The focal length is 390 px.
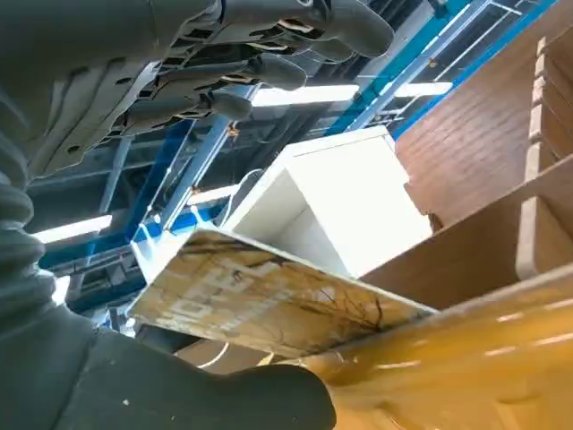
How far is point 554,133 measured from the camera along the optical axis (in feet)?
0.342

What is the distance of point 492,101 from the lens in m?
0.185

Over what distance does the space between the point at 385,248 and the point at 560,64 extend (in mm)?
347

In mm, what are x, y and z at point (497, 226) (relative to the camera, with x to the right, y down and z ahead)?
(50, 3, 88)

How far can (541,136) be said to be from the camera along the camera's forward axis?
0.098 m

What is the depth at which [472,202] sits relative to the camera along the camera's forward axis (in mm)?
203

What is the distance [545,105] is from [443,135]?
97 millimetres

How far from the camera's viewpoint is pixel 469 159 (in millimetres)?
199

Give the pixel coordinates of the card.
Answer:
(260, 299)

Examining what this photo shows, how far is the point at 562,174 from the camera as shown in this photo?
7.6 centimetres

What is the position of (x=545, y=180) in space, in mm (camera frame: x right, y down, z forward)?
(55, -7, 79)

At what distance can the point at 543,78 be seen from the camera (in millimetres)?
126

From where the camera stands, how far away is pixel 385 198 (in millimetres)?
502
